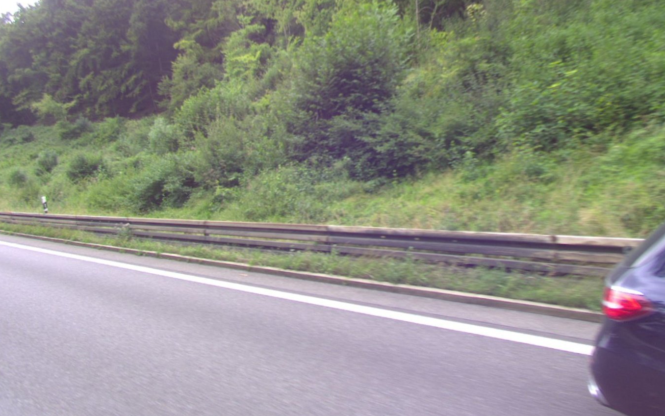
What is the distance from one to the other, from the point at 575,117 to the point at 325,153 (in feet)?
23.9

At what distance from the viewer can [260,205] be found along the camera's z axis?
1395 cm

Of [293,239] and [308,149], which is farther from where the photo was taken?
[308,149]

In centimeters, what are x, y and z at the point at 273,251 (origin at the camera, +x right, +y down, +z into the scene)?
(-118, 85, 984)

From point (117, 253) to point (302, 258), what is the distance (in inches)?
276

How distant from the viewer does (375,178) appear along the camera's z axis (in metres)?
13.1

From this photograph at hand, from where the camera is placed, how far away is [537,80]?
33.3 ft

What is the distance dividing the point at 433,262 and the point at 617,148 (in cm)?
475

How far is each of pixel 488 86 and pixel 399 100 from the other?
2.35 m

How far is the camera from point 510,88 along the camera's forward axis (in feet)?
40.2

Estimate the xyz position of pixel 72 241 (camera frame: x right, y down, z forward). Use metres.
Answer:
(-8.40, 1.05, 16.00)

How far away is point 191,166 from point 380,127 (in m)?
8.50

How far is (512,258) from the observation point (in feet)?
21.7

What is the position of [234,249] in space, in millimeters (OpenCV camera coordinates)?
(-2099, 860, 10561)

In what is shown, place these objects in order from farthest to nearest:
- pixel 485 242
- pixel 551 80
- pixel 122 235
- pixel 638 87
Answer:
pixel 122 235 → pixel 551 80 → pixel 638 87 → pixel 485 242

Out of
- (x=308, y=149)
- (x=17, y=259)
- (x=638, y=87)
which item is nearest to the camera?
(x=638, y=87)

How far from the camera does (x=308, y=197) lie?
12.4 meters

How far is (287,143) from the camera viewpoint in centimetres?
1643

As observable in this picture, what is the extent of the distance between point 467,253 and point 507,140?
17.0 feet

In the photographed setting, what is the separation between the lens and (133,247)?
13268mm

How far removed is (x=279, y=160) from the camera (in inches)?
656

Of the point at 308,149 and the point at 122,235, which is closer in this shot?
the point at 122,235
